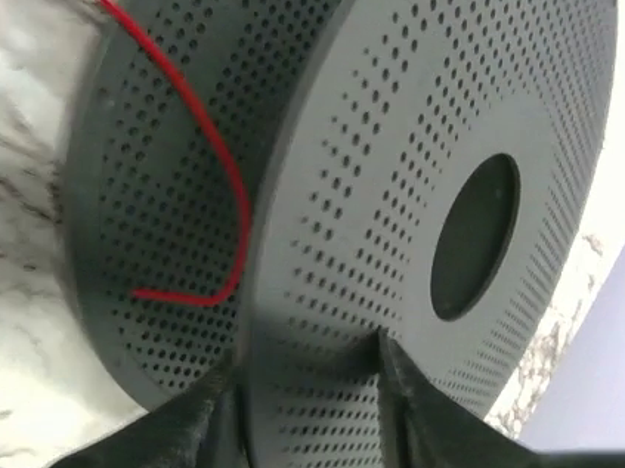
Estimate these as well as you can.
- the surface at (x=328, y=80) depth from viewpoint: 103 mm
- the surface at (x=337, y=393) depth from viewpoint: 141 mm
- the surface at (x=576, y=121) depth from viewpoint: 205 mm
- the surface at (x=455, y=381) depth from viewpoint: 199 mm
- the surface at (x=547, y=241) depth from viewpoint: 226 mm
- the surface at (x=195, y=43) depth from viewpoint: 160 mm
